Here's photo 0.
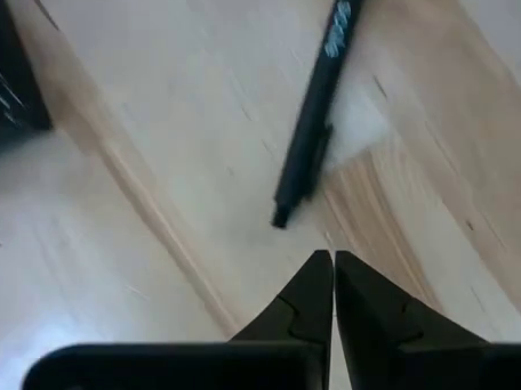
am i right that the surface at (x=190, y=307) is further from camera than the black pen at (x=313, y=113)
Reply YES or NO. YES.
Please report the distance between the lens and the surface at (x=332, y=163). ~13.8 centimeters.
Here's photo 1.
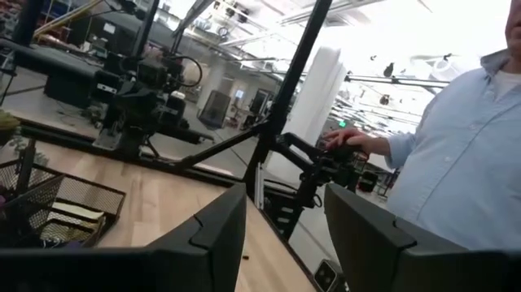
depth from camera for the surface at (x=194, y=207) ~47.4 centimeters.
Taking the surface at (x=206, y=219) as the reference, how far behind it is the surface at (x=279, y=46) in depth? ~434.8 centimeters.
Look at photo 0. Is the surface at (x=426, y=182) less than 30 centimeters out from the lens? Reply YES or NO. YES.
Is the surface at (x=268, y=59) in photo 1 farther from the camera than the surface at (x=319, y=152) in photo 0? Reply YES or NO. YES.
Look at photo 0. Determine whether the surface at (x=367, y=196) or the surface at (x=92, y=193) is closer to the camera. The surface at (x=367, y=196).
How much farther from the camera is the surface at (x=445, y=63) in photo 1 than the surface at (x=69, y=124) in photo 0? 343.8 centimeters.
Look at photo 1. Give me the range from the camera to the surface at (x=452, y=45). ~337.8 centimeters.
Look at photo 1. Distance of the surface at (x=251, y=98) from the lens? ~419.0 centimeters.
